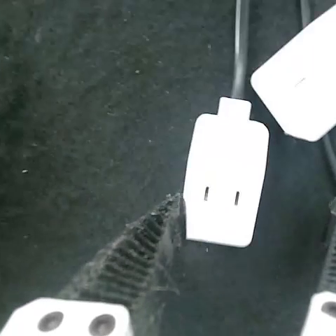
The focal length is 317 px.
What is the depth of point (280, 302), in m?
0.16
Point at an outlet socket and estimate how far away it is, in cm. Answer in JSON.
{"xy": [224, 183], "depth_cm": 12.1}
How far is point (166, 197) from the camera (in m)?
0.14
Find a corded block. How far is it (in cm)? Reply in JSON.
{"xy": [332, 66], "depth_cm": 10.8}
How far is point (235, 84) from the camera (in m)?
0.13
